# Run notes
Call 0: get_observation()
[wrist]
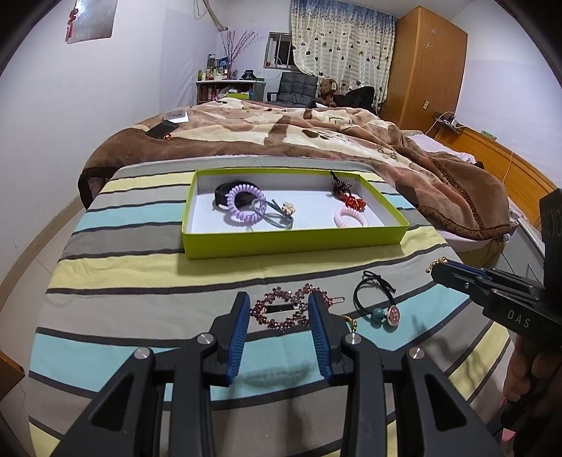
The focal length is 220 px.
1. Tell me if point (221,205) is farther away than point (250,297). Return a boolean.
True
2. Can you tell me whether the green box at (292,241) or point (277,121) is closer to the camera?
The green box at (292,241)
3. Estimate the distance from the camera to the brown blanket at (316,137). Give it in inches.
32.1 inches
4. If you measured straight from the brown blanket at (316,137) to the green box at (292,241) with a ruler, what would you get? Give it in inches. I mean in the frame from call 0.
29.6 inches
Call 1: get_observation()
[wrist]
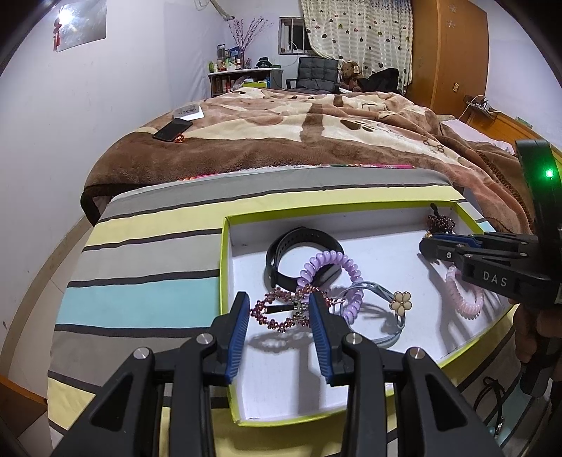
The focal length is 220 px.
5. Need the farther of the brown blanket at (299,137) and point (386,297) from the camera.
The brown blanket at (299,137)
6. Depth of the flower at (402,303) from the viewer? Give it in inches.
5.1 inches
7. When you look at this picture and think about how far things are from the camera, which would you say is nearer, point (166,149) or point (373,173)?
Point (373,173)
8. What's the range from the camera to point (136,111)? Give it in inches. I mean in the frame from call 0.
48.7 inches
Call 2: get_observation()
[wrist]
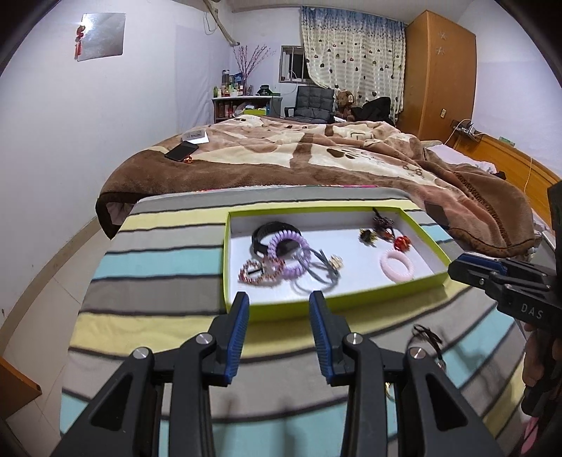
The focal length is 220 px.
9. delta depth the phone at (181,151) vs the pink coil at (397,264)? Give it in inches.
18.8 inches
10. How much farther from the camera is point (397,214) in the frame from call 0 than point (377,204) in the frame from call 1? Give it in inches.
3.2 inches
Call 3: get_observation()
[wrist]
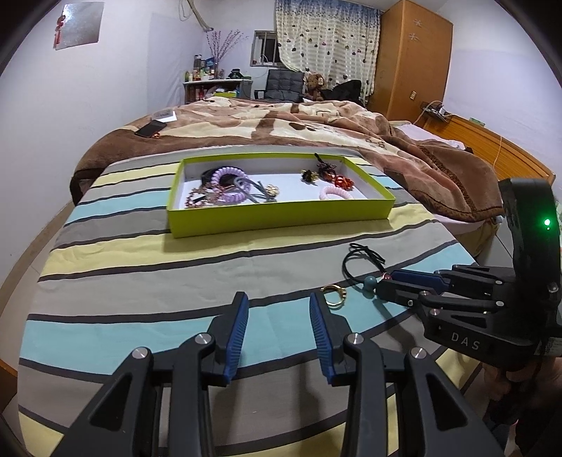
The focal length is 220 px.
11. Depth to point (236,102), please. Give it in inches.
52.3 inches
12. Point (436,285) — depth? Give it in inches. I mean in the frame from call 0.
8.6 inches
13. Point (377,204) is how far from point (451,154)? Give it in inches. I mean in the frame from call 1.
32.3 inches
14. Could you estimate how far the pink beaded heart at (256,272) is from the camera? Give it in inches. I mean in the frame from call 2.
9.1 inches
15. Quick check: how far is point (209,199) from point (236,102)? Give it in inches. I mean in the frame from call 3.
57.9 inches
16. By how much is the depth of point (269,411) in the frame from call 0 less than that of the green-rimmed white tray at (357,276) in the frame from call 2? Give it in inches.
4.9 inches
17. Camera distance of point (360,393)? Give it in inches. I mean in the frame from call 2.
1.9 inches
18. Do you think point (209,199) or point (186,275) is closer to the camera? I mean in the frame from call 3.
Point (186,275)
